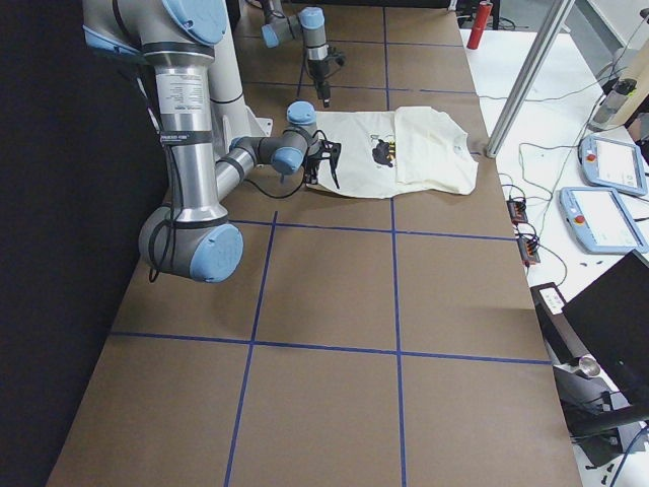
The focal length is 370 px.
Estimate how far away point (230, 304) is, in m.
1.08
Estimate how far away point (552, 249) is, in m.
1.32
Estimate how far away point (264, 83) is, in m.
1.71
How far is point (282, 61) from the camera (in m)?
1.81
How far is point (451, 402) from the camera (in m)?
0.94
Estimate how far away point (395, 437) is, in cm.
88.9
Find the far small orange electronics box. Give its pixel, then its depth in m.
(516, 208), 1.381 m
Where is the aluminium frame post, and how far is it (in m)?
(555, 17), 1.020 m
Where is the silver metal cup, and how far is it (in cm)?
(588, 363), 106.7 cm
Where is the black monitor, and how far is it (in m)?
(610, 316), 0.864 m
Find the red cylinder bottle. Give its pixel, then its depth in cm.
(484, 14), 194.6 cm
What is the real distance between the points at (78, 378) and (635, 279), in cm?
134.9
